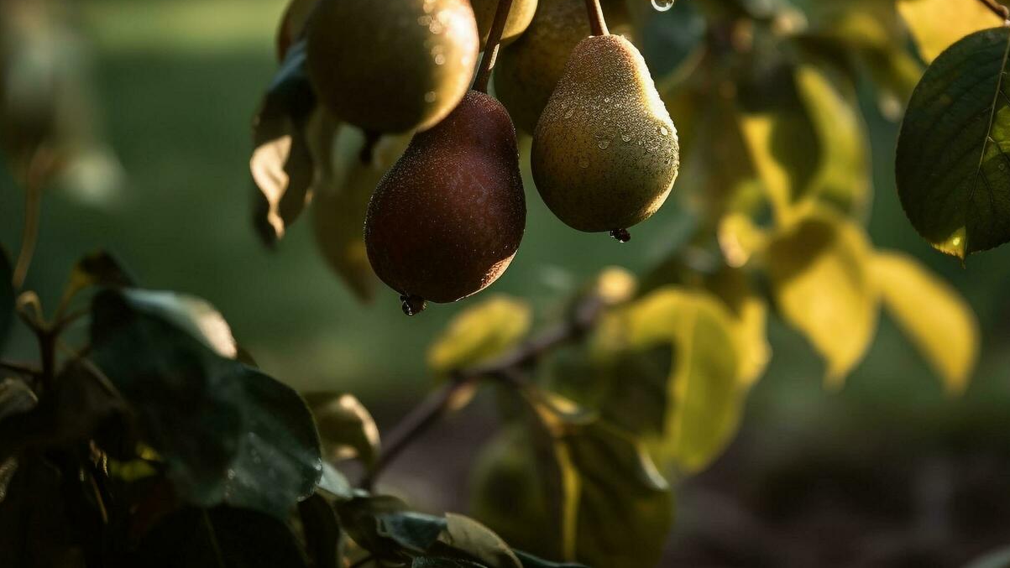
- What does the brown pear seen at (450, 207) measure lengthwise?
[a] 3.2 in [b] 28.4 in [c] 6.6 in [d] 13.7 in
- [a] 3.2 in
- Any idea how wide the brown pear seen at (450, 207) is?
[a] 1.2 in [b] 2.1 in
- [b] 2.1 in
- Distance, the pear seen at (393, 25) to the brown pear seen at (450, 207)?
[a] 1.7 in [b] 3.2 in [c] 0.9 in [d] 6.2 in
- [b] 3.2 in
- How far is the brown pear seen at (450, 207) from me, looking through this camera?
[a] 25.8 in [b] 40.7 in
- [a] 25.8 in
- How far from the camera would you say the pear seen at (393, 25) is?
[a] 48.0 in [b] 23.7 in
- [b] 23.7 in
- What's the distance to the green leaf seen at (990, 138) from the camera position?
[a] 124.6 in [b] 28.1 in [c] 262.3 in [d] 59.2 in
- [b] 28.1 in
